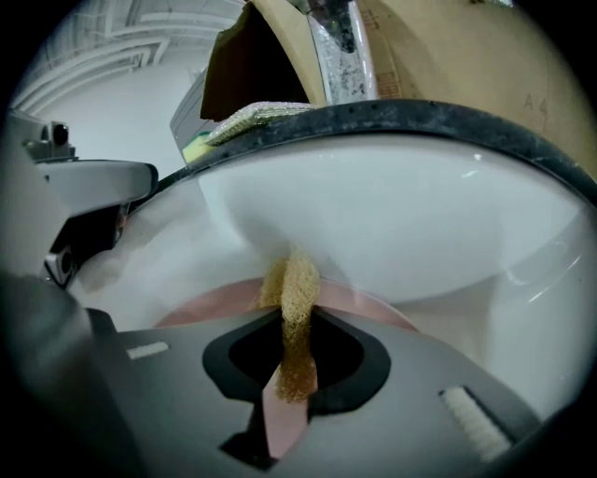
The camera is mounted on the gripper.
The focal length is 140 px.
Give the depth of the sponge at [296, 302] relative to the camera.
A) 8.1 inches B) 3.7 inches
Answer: B
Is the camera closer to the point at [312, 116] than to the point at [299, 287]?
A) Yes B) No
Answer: A
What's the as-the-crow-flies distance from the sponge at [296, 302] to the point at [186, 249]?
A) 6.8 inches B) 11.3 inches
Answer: A
